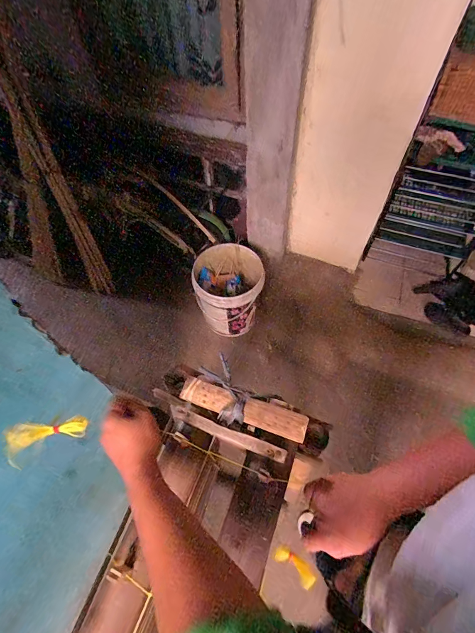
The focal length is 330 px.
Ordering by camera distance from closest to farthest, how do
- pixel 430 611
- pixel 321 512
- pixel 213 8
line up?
pixel 430 611
pixel 321 512
pixel 213 8

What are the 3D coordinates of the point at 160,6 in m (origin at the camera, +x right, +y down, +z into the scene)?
(-0.263, -1.066, 1.101)

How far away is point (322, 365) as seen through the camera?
5.398 feet

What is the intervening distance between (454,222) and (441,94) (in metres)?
0.674

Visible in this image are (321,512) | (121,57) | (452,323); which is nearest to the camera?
(321,512)

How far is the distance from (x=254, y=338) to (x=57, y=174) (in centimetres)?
118.4

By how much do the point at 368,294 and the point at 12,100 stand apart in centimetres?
185.2

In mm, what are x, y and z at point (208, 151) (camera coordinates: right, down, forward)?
(-119, -685, 1344)

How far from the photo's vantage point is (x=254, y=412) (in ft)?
1.735

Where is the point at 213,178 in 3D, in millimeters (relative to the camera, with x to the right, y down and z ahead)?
(-107, -620, 1457)

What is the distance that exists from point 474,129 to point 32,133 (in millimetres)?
1847

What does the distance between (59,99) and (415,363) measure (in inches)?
76.33

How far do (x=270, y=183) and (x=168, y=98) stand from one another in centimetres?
53.2

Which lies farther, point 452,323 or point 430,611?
point 452,323

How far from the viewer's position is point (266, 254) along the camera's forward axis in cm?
178.5

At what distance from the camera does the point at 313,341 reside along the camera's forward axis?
1.689 metres

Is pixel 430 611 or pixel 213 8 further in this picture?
pixel 213 8

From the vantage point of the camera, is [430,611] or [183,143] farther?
[183,143]

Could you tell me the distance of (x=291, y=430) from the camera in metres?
0.518

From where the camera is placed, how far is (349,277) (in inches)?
72.77

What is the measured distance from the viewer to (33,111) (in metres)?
1.315

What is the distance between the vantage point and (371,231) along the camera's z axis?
66.39 inches

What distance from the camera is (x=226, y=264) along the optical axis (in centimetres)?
151.9
